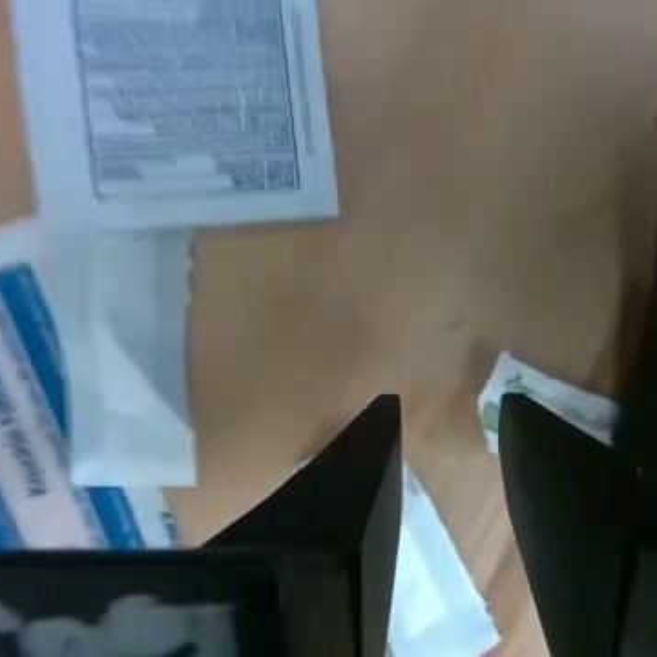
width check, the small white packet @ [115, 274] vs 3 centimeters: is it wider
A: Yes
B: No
B: No
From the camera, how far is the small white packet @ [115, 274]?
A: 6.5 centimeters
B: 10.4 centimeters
B: 10.4 centimeters
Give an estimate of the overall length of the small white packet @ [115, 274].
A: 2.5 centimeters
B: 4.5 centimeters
B: 4.5 centimeters
